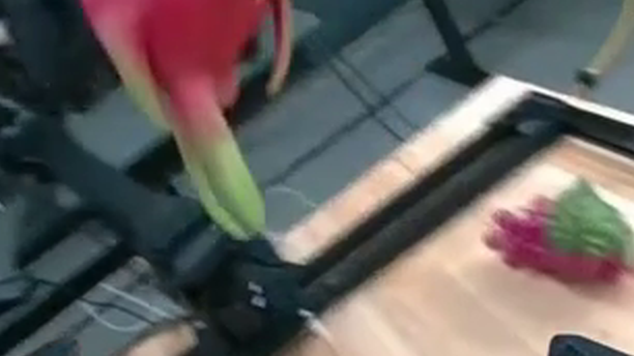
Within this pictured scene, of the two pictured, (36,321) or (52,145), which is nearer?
(52,145)

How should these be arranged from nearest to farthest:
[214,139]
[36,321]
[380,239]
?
[214,139] < [380,239] < [36,321]

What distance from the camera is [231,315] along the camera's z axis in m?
0.631

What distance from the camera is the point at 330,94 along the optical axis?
3.597 metres

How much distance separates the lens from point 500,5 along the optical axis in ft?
11.142

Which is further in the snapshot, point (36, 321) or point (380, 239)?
point (36, 321)

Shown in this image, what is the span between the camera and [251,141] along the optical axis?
3662mm

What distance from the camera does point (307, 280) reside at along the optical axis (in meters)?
0.688

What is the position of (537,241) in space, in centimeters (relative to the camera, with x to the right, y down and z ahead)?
(16.9, 5.0, 52.9)

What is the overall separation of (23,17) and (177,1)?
156mm

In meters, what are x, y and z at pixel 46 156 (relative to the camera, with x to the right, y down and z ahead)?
(-0.284, -0.023, 0.687)

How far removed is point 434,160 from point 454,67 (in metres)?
2.319

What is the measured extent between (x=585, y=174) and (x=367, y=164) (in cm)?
214.3

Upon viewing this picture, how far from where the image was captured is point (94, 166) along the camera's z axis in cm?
66.9

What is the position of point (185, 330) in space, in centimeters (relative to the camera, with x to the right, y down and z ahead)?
(-15.6, 18.0, 76.9)

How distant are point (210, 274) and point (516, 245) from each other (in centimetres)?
26.5

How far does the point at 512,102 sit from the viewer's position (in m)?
0.750

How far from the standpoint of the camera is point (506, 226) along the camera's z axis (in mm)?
566

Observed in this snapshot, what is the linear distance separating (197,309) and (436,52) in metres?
2.841

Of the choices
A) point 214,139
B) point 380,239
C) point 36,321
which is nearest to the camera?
point 214,139

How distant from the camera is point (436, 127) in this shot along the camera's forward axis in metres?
0.833

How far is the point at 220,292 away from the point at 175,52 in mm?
413
